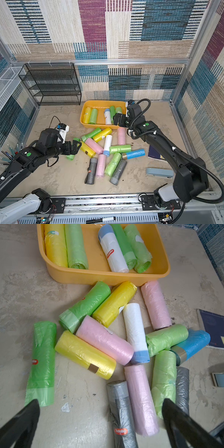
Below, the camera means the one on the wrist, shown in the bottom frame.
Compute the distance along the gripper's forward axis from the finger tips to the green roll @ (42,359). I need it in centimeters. Something like 11.9 cm.
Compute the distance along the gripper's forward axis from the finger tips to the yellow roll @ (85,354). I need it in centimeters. Something like 14.1 cm.
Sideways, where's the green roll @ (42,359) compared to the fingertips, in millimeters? It comes to 106 mm left.
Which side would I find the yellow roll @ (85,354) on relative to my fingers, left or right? Left.
